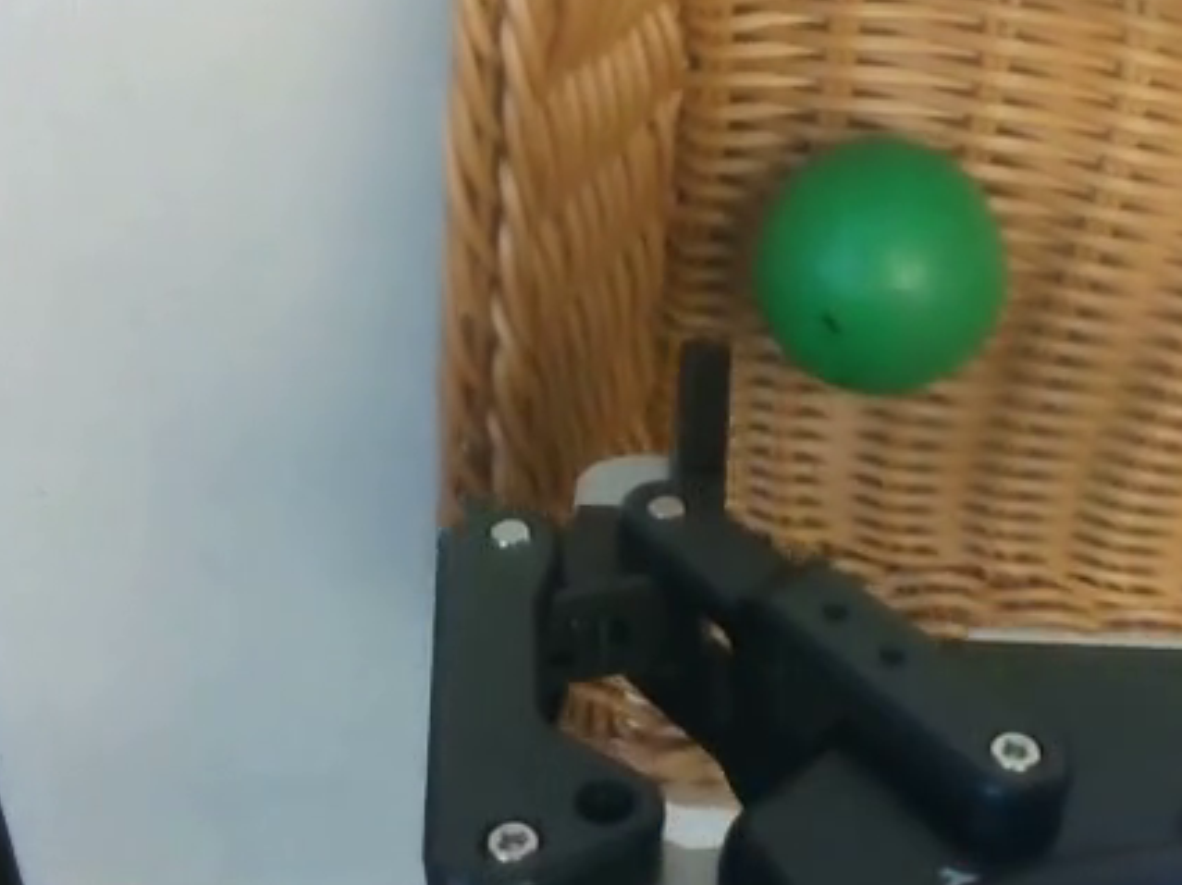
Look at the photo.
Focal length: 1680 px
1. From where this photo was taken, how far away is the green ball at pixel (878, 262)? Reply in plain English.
The distance from the camera to the green ball at pixel (878, 262) is 27.7 cm.
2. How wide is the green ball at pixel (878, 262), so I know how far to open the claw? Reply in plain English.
The real width of the green ball at pixel (878, 262) is roughly 4.2 cm.
